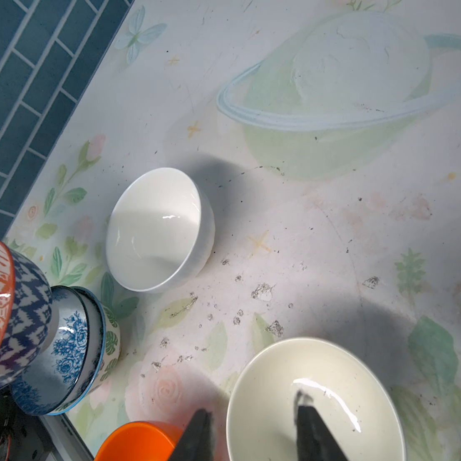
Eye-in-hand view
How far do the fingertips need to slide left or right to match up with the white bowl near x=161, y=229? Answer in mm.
It's 99 millimeters to the left.
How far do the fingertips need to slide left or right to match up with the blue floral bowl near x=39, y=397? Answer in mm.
It's 211 millimeters to the left.
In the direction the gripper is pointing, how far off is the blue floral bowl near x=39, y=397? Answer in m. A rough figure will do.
That'd be 0.13 meters.
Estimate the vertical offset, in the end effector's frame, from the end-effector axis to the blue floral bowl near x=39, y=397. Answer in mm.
It's 158 millimeters down in the gripper's frame.
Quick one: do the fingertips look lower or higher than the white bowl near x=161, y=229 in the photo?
In the photo, the fingertips appear lower than the white bowl near x=161, y=229.
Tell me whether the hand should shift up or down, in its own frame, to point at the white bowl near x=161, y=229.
Move the gripper down.
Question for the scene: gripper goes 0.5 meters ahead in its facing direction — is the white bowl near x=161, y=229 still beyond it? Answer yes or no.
No
